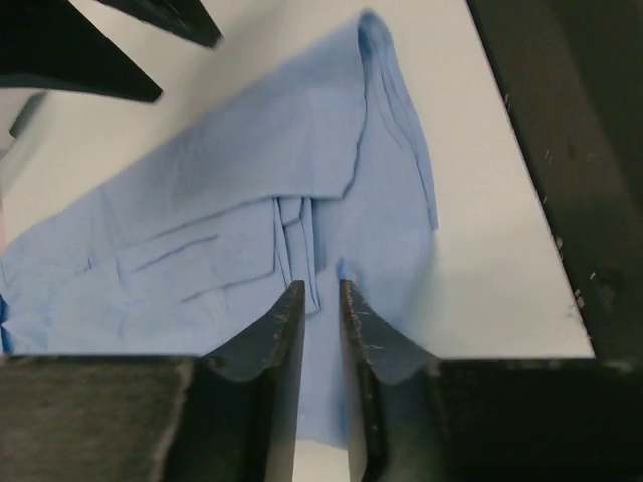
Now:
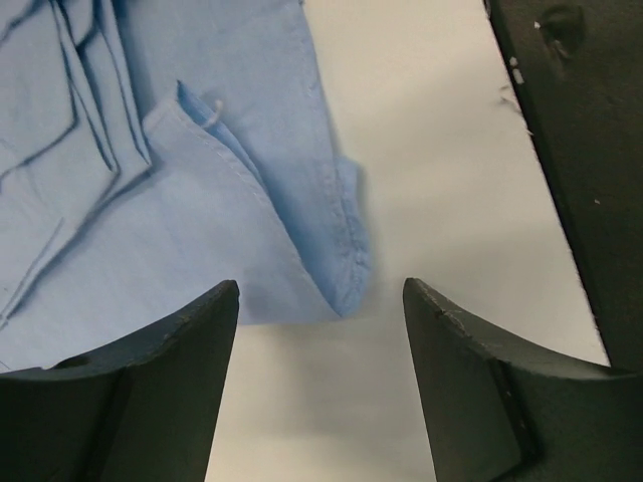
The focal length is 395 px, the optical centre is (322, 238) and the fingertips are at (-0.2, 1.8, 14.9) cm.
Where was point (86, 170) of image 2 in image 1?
[271, 303]
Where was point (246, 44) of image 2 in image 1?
[391, 246]
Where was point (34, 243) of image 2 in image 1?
[214, 339]
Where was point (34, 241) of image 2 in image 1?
[214, 337]
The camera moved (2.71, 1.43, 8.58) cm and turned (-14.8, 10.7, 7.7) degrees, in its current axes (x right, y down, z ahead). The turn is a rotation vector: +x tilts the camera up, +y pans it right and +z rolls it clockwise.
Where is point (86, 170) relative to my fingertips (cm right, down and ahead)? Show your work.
Match in image 1: (271, 303)
Lens distortion: small
Corrected for the turn = (271, 303) rotated by (14.8, -10.7, -7.7) degrees = (197, 212)
Shift in x = 197 - 86 = 111 px
Pixels from centre = 197 - 322 = -125 px
Depth = (focal length * move right - pixels from centre * move ahead) / shift = (395 * 2.71 - (-125) * 8.58) / 111 = (1070.45 - (-1072.5)) / 111 = 2142.95 / 111 = 19.3 cm
Right of the camera = (x - centre x) * depth / focal length = (86 - 322) * 19.3 / 395 = -11.5 cm
Down from the camera = (y - centre y) * depth / focal length = (170 - 238) * 19.3 / 395 = -3.3 cm
Offset = (right, down, depth) - fingertips = (-11.5, -3.3, 19.3) - (-0.2, 1.8, 14.9) = (-11.3, -5.1, 4.4) cm
If I closed now, would that point be between the fingertips? no
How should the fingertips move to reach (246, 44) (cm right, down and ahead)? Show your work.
Match in image 1: (391, 246)
Lens distortion: small
Corrected for the turn = (391, 246) rotated by (14.8, -10.7, -7.7) degrees = (311, 138)
Shift in y = 138 - 44 = 94 px
Pixels from centre = 138 - 238 = -100 px
Depth = (focal length * move down - pixels from centre * move ahead) / shift = (395 * 1.43 - (-100) * 8.58) / 94 = (564.85 - (-858)) / 94 = 1422.85 / 94 = 15.1 cm
Right of the camera = (x - centre x) * depth / focal length = (246 - 322) * 15.1 / 395 = -2.9 cm
Down from the camera = (y - centre y) * depth / focal length = (44 - 238) * 15.1 / 395 = -7.4 cm
Offset = (right, down, depth) - fingertips = (-2.9, -7.4, 15.1) - (-0.2, 1.8, 14.9) = (-2.7, -9.2, 0.2) cm
If I closed now, would that point be between the fingertips? no
